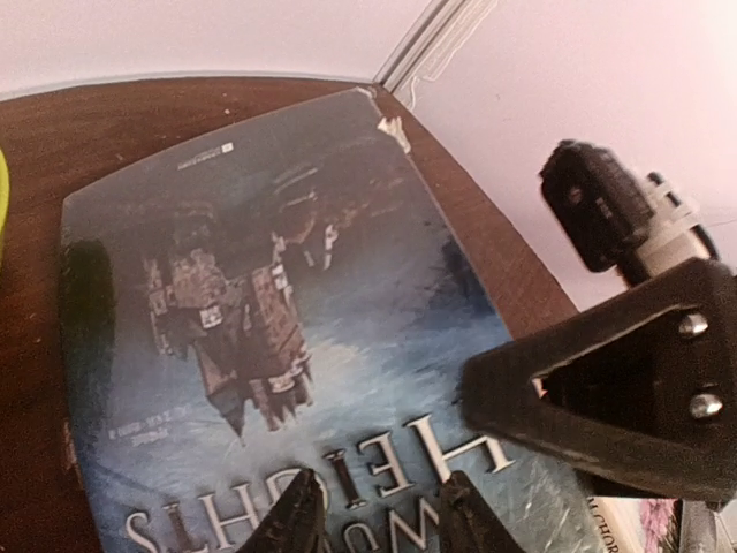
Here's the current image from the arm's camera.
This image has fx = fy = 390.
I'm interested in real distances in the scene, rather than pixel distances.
Question: How long would a straight line from point (244, 63) to point (379, 252) be? Answer in a sentence.
Answer: Measured in 3D, the distance from point (244, 63) to point (379, 252) is 313 mm.

Question: How long would a straight line from point (316, 161) to point (556, 17) be? Answer in a sentence.
Answer: Measured in 3D, the distance from point (316, 161) to point (556, 17) is 437 mm.

Question: How long would a straight line from point (317, 134) to point (248, 269) be? Answer in a sentence.
Answer: Measured in 3D, the distance from point (317, 134) to point (248, 269) is 62 mm.

